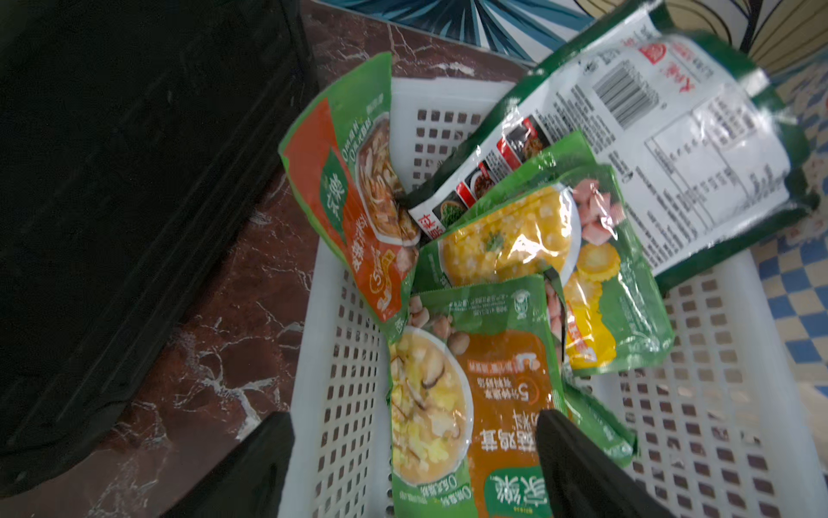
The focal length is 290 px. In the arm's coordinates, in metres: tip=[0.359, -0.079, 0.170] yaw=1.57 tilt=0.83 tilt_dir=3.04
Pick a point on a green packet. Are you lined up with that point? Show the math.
Green packet: pixel (475, 371)
Spot straight below the gripper: (393, 394)
Offset right in the image ~ 0.052 m
Offset up in the image ~ 0.015 m
Image right, in the arm's axes = (cos(yaw), sin(yaw)) = (cos(1.57), sin(1.57)) = (0.001, 1.000)
Image up, in the arm's axes = (-sin(yaw), cos(yaw)) = (-1.000, 0.001)
Move = offset right * image right + offset up * image up = 0.052 * (0.001, 1.000) + 0.015 * (-1.000, 0.001) = (-0.015, 0.052) m
New position = tip + move = (0.359, -0.079) + (-0.015, 0.052) = (0.344, -0.027) m
Distance to move = sqrt((-0.015)**2 + 0.052**2) = 0.054 m
Lined up (within 0.02 m)? 0.054 >= 0.02, so no
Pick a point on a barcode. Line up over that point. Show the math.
Barcode: pixel (625, 94)
Spot straight below the gripper: (393, 394)
Offset right in the image ~ 0.130 m
Offset up in the image ~ 0.160 m
Image right, in the arm's axes = (cos(yaw), sin(yaw)) = (cos(1.57), sin(1.57)) = (0.001, 1.000)
Image up, in the arm's axes = (-sin(yaw), cos(yaw)) = (-1.000, 0.001)
Move = offset right * image right + offset up * image up = 0.130 * (0.001, 1.000) + 0.160 * (-1.000, 0.001) = (-0.160, 0.130) m
New position = tip + move = (0.359, -0.079) + (-0.160, 0.130) = (0.199, 0.051) m
Distance to move = sqrt((-0.160)**2 + 0.130**2) = 0.206 m
Already lined up (within 0.02 m)? 0.206 >= 0.02, so no
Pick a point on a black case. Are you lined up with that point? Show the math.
Black case: pixel (153, 96)
Spot straight below the gripper: (393, 394)
Offset right in the image ~ -0.141 m
Offset up in the image ~ 0.149 m
Image right, in the arm's axes = (cos(yaw), sin(yaw)) = (cos(1.57), sin(1.57)) = (0.001, 1.000)
Image up, in the arm's axes = (-sin(yaw), cos(yaw)) = (-1.000, 0.001)
Move = offset right * image right + offset up * image up = -0.141 * (0.001, 1.000) + 0.149 * (-1.000, 0.001) = (-0.149, -0.141) m
New position = tip + move = (0.359, -0.079) + (-0.149, -0.141) = (0.210, -0.220) m
Distance to move = sqrt((-0.149)**2 + (-0.141)**2) = 0.205 m
Lined up (within 0.02 m)? 0.205 >= 0.02, so no
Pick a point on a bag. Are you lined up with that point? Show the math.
Bag: pixel (677, 110)
Spot straight below the gripper: (393, 394)
Offset right in the image ~ 0.146 m
Offset up in the image ~ 0.139 m
Image right, in the arm's axes = (cos(yaw), sin(yaw)) = (cos(1.57), sin(1.57)) = (0.001, 1.000)
Image up, in the arm's axes = (-sin(yaw), cos(yaw)) = (-1.000, 0.001)
Move = offset right * image right + offset up * image up = 0.146 * (0.001, 1.000) + 0.139 * (-1.000, 0.001) = (-0.139, 0.146) m
New position = tip + move = (0.359, -0.079) + (-0.139, 0.146) = (0.220, 0.067) m
Distance to move = sqrt((-0.139)**2 + 0.146**2) = 0.202 m
Lined up (within 0.02 m)? 0.202 >= 0.02, so no
